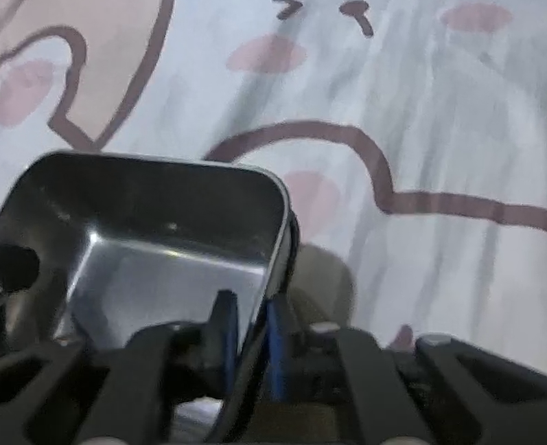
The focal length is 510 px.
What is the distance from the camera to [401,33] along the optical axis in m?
0.296

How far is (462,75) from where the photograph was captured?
27.8 cm

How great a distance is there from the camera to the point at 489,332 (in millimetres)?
216

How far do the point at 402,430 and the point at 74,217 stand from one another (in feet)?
0.651

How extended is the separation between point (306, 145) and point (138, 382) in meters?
0.209

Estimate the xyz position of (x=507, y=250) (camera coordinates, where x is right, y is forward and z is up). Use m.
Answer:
(0.114, 0.231, -0.015)

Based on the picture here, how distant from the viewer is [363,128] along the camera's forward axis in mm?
270

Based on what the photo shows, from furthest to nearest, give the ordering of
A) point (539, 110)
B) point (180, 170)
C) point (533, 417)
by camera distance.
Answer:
point (539, 110) → point (180, 170) → point (533, 417)

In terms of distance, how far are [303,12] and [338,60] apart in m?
0.049

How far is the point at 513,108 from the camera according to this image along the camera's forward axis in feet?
0.867

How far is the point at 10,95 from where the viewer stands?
0.318 meters

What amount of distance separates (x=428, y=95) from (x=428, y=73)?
0.017m

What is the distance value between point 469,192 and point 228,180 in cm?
13.0

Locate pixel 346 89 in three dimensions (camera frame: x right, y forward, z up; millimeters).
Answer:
(42, 282, 75)

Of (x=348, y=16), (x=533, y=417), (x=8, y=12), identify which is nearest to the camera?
(x=533, y=417)

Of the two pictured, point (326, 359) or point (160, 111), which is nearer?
point (326, 359)

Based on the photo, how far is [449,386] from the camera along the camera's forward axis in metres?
0.074

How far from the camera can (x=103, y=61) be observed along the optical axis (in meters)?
0.319

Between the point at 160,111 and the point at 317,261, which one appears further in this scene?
the point at 160,111

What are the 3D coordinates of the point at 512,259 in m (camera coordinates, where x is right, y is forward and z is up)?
(0.116, 0.228, -0.019)

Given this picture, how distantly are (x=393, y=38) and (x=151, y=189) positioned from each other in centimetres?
18.4

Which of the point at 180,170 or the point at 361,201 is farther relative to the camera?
the point at 361,201

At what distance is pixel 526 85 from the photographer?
0.269 meters
